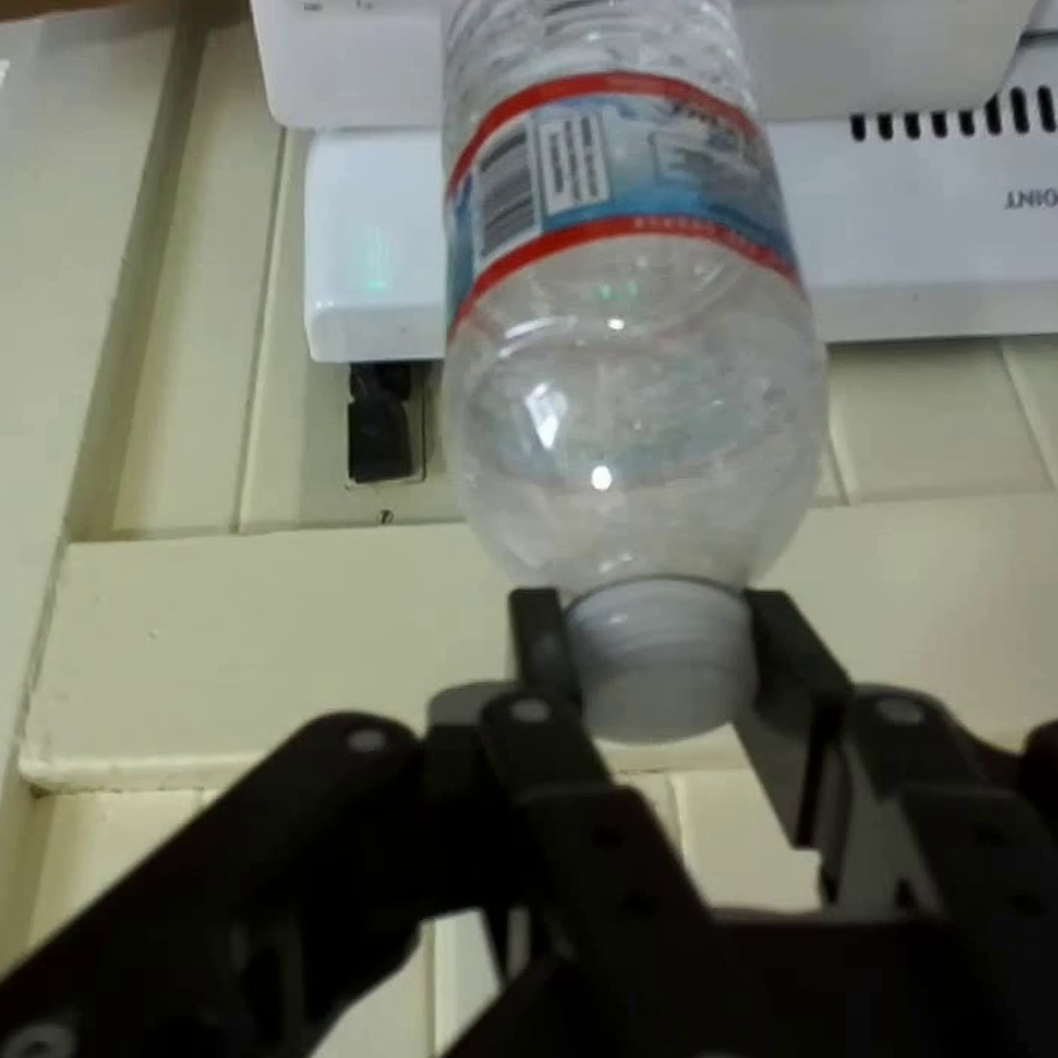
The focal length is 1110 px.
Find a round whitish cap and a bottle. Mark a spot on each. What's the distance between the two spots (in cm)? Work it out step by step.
Round whitish cap: at (659, 630), depth ≈ 15.6 cm
Bottle: at (633, 380), depth ≈ 16.7 cm
Difference across the image ≈ 3.7 cm
Depth difference = 16.7 - 15.6 = 1.1 cm
Distance = √(difference across the image² + depth difference²) = √(3.7² + 1.1²) = 3.9 cm
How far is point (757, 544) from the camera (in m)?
0.168
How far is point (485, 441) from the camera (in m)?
0.176
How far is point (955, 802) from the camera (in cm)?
10.2
